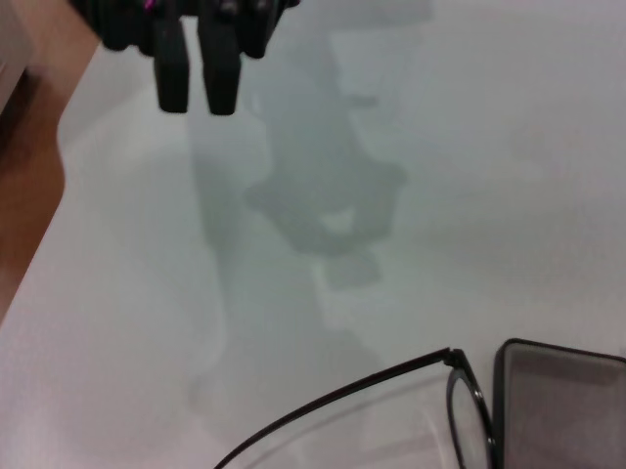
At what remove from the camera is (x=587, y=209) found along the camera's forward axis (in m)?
0.352

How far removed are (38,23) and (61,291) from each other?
170.2cm

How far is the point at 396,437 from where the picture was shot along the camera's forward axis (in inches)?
11.46

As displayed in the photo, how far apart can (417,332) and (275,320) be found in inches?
2.98

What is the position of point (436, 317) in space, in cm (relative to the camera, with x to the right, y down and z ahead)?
(6.3, 4.4, 31.9)

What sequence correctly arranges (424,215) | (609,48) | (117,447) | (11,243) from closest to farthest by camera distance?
(117,447) < (424,215) < (609,48) < (11,243)

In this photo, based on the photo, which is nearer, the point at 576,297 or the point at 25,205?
the point at 576,297

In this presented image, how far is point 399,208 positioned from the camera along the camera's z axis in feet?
1.145

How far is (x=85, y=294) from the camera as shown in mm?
318

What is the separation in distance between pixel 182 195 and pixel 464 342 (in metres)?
0.180

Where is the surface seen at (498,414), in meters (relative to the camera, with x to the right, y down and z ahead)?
(0.086, 0.086, 0.288)

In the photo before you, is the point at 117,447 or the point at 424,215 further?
the point at 424,215

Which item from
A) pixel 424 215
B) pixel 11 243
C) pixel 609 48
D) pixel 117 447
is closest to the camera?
pixel 117 447

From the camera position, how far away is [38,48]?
5.577 ft

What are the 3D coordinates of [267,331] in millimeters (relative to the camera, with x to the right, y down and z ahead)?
(-28, 51, 313)

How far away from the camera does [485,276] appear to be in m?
0.330

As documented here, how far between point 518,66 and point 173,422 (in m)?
0.313

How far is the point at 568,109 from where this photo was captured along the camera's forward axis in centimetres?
38.8

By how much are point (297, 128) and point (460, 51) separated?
0.130 meters

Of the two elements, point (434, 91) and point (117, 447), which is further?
point (434, 91)

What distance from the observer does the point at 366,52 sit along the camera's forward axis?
40.8 centimetres

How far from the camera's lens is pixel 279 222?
34.4 centimetres

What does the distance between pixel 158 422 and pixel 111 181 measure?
0.475 ft
